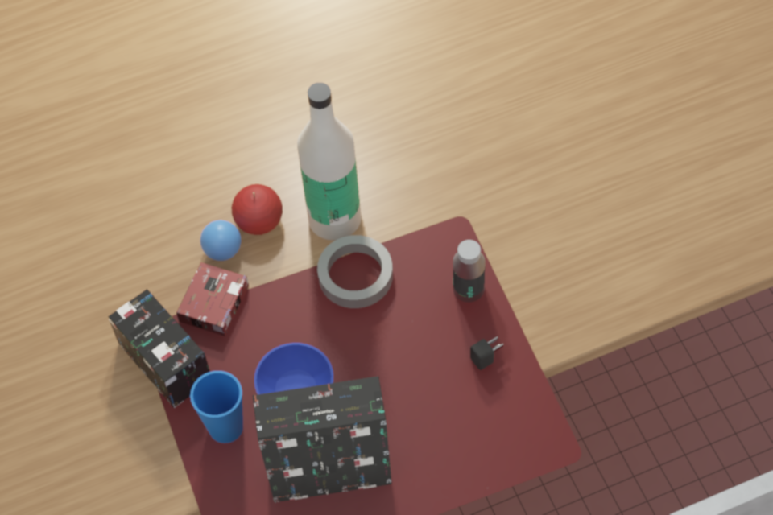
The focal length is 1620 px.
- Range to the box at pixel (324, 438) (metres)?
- 1.94 metres
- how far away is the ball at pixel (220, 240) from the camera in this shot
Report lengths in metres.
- 2.23 metres
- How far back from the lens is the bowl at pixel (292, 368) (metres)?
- 2.18 metres
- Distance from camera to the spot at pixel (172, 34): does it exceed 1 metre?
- yes
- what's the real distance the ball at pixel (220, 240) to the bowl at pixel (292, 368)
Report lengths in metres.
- 0.21 metres
